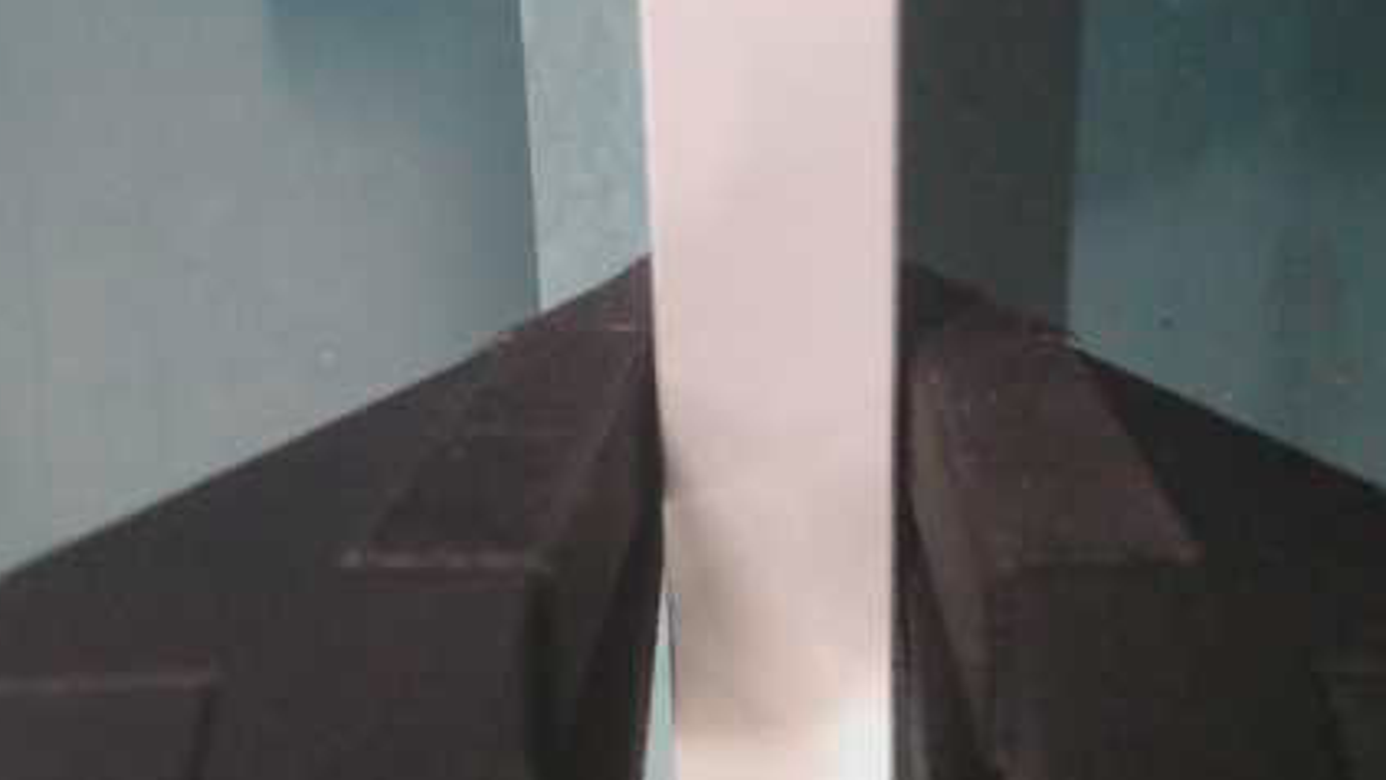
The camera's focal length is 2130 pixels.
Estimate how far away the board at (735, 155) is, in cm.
12.0
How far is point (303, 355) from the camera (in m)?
0.191
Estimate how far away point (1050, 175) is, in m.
0.180
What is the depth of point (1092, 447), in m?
0.109
